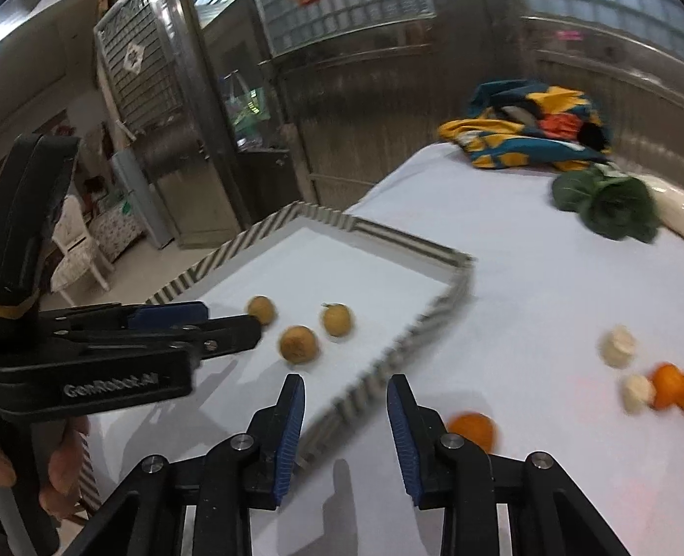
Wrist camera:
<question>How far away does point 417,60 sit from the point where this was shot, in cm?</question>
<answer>Around 57.7 cm.</answer>
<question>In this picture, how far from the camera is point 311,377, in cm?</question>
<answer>That's 20.1 cm.</answer>
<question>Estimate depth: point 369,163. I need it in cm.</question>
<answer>It's roughly 92.2 cm from the lens.</answer>
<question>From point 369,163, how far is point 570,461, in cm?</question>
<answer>Around 93.5 cm.</answer>
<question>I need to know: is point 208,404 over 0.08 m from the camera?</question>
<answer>Yes.</answer>
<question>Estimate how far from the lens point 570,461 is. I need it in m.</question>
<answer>Somewhere near 0.114 m.</answer>
